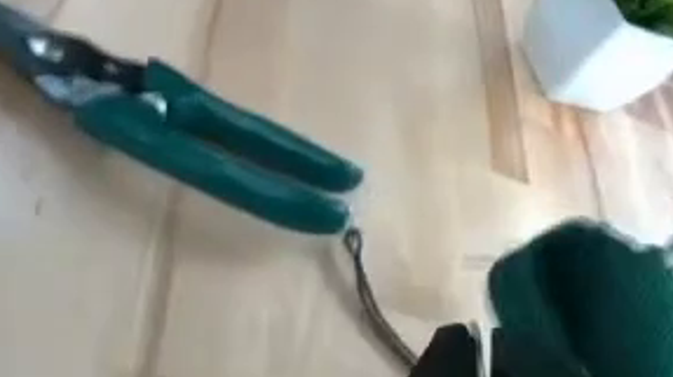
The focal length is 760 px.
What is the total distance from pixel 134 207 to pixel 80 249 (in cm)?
2.5

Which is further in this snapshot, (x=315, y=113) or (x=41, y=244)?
(x=315, y=113)

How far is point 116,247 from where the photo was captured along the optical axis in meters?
0.251

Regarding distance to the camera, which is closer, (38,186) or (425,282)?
(38,186)

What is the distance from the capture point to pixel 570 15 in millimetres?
406

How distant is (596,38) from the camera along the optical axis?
0.391m

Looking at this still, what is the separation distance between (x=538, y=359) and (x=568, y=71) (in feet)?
1.145

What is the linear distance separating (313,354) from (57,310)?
0.266ft

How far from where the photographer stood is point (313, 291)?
0.275m

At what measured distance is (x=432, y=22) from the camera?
41.7 centimetres

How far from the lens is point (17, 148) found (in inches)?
10.13

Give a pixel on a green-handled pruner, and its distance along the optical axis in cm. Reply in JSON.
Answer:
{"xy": [160, 111], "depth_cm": 27.3}

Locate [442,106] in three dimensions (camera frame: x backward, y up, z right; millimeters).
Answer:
(-376, 40, 53)

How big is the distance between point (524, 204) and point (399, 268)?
91 mm

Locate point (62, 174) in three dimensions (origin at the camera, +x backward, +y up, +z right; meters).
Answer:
(-0.259, 0.004, -0.087)

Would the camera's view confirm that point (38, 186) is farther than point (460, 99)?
No

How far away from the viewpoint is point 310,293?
273 mm

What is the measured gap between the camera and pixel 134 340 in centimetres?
23.5
